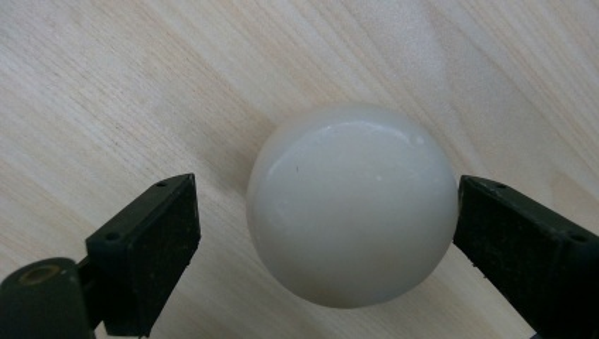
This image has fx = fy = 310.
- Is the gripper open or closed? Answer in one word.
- Open
- Judging from the image, how far is the glossy cream-white smooth ball @ column 351, row 205 from the spot at pixel column 197, row 20? I need it in millimetres. Reply in plain English.
- Around 85 mm.
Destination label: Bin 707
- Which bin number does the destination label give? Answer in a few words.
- Bin 707
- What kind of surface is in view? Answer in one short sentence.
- It is a light surface with a wood-grain pattern.
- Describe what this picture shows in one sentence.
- A smooth, rounded off-white object sits between the two black fingers of a gripper, seen from above.
- Which is farther away in this picture, the glossy cream-white smooth ball @ column 351, row 205 or the spot at pixel column 197, row 20? Reply in plain English.
- That's the spot at pixel column 197, row 20.
